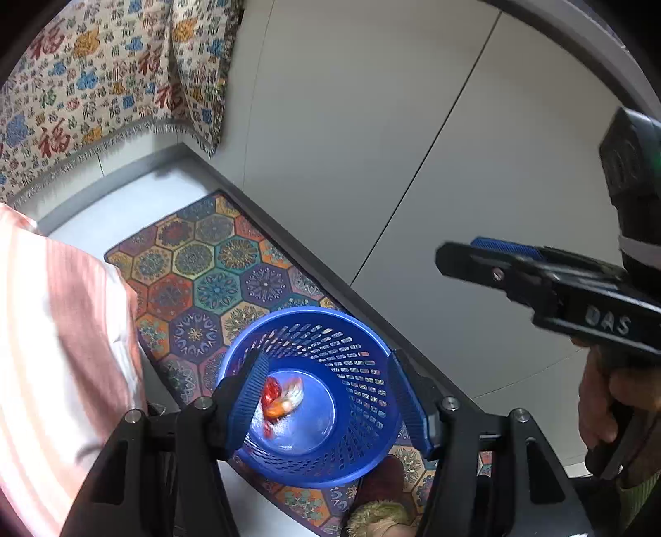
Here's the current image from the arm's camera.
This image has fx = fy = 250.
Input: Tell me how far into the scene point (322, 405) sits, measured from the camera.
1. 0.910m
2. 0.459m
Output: 2
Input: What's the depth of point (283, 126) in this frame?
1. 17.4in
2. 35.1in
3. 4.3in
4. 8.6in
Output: 1
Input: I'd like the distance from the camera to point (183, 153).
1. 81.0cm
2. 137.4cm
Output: 1
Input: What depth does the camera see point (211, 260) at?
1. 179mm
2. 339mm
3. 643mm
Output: 3
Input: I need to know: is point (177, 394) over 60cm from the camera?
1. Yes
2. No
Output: 2
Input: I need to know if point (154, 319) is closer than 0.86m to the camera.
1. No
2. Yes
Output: 2
